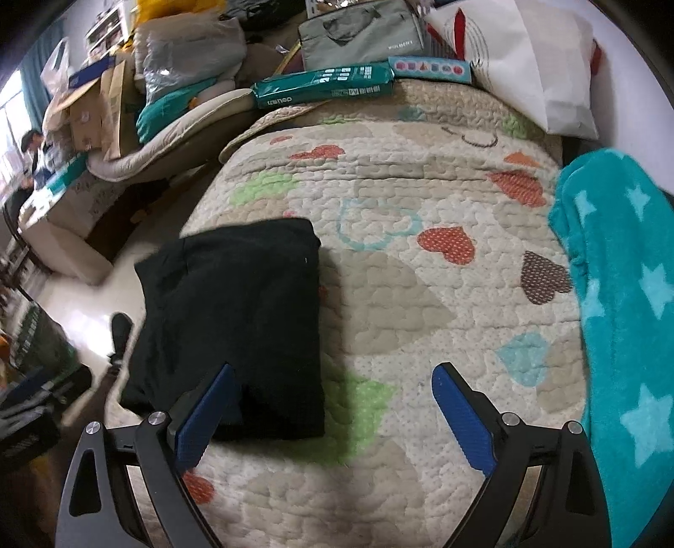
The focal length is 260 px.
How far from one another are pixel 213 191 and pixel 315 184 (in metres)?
0.181

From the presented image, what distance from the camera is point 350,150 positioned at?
380mm

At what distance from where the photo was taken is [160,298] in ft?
0.591

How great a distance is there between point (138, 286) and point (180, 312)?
87.1 centimetres

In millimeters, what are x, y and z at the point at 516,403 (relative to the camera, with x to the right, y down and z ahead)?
(147, 90, 155)

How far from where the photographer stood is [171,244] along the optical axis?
0.202 metres

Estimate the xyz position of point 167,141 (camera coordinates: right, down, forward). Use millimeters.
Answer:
(-410, -367, 464)

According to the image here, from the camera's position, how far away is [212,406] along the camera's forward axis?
85 millimetres

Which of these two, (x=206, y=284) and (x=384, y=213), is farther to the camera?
(x=384, y=213)

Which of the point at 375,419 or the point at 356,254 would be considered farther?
the point at 356,254

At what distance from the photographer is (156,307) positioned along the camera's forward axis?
0.177 metres

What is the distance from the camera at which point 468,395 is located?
3.20 inches

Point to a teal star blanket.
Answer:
(623, 304)

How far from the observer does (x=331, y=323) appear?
221 millimetres

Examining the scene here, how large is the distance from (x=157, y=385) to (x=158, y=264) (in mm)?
111

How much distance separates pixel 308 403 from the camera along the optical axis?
0.142 metres

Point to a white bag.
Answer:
(535, 68)

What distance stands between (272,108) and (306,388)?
61.3 cm
